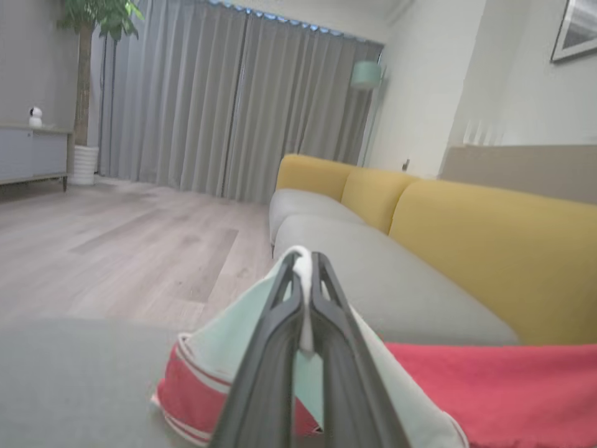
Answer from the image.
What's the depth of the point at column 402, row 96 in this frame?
2.71 m
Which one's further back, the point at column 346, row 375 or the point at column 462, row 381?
the point at column 462, row 381
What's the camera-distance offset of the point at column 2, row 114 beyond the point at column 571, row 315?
1.47 m
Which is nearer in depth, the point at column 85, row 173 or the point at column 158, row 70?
the point at column 85, row 173
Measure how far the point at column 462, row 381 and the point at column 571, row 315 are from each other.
0.59 m
